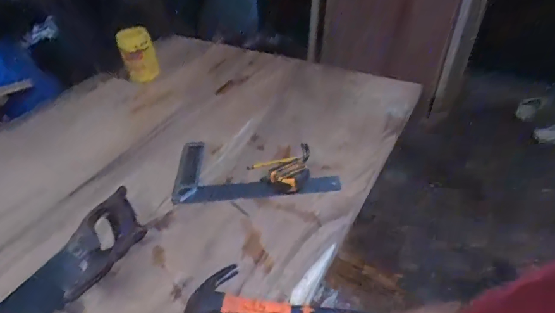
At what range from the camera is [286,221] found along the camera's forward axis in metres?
0.69

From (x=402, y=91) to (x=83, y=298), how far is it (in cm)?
100.5

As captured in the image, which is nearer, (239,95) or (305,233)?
(305,233)

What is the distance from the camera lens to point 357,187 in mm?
754

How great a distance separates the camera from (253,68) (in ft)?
3.96

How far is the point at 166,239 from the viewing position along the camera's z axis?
68.5cm

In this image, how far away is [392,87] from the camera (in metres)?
1.10

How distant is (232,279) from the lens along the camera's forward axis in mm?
590

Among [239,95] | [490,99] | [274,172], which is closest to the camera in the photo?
[490,99]

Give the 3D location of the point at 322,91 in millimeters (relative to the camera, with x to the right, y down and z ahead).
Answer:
(143, -205, 1129)

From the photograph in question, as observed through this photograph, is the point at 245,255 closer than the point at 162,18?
Yes

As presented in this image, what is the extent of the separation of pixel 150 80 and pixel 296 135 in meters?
0.52

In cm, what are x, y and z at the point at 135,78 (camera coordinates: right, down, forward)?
(-46.3, -25.3, 116.7)

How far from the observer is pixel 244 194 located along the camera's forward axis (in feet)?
2.46

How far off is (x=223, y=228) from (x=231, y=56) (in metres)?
0.75

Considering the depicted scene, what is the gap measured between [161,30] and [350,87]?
717 millimetres

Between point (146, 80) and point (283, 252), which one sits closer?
point (283, 252)

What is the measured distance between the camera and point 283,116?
1293 mm

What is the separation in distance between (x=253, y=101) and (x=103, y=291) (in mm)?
808

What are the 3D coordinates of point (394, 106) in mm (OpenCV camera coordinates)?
(371, -159, 1133)

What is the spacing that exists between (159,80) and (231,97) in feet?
0.83

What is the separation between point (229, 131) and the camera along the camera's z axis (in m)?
1.34

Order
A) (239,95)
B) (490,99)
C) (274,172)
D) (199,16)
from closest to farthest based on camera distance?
(490,99) < (274,172) < (199,16) < (239,95)
